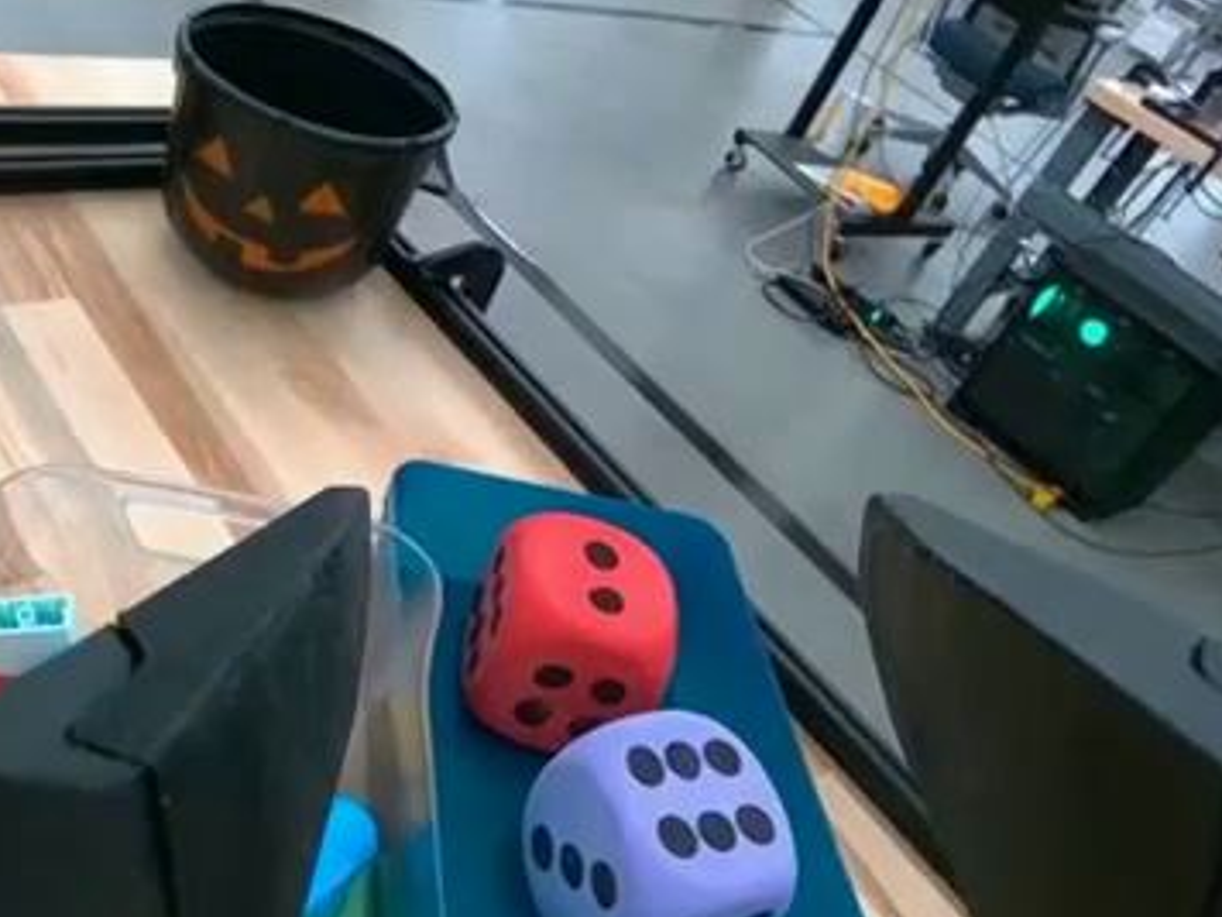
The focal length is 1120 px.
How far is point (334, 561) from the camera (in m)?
0.089
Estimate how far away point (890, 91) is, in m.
4.278
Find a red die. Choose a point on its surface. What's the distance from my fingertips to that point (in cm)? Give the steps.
Where the fingertips would meet: pixel (623, 538), depth ≈ 10.9 cm
Red die: pixel (571, 616), depth ≈ 48.2 cm
Ahead = object depth - fingertip depth = 48.2 - 10.9 = 37.3 cm
Right of the fingertips ≈ 1.4 cm
Down from the fingertips ≈ 9.7 cm
Total distance = sqrt(ahead^2 + right^2 + down^2) = sqrt(37.3^2 + 1.4^2 + 9.7^2) = 38.6 cm
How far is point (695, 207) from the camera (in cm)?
361.4
